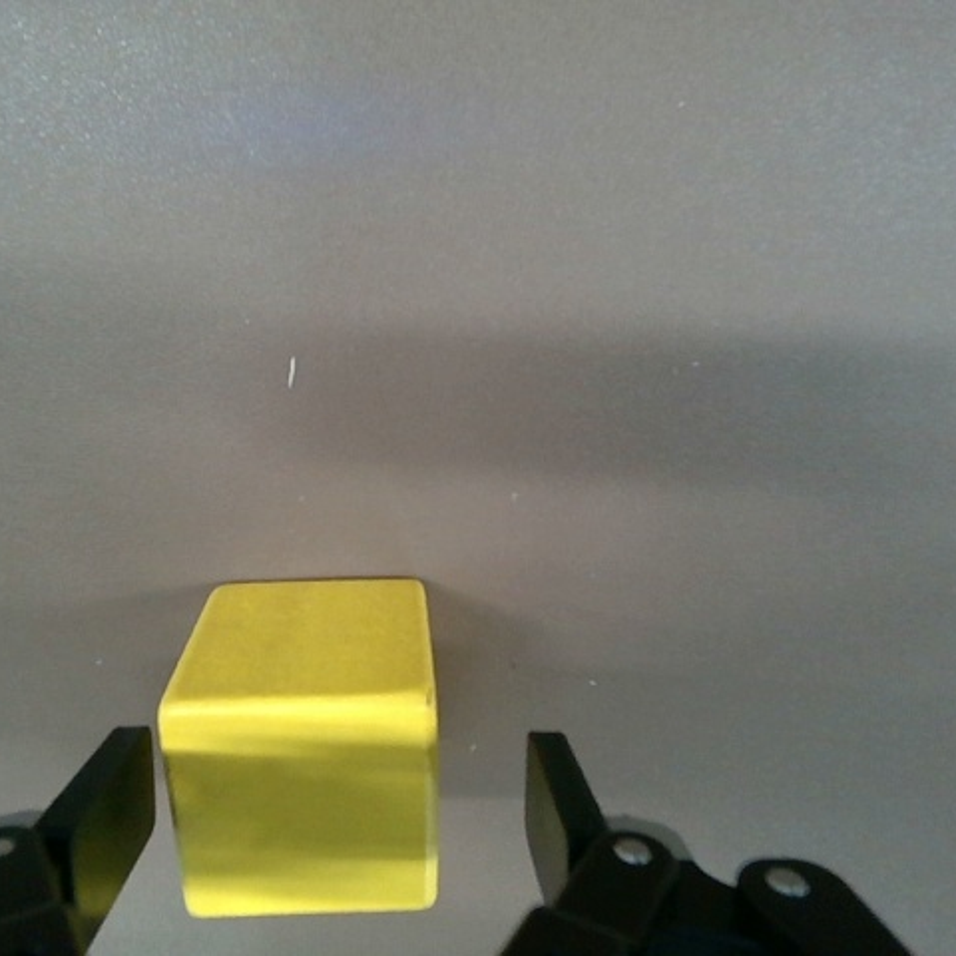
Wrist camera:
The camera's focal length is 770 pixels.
- I'd like to know the width of the yellow block. Report lengths in centimetres.
- 4.9 cm
- Say the depth of the yellow block. Report lengths in centimetres.
- 13.7 cm
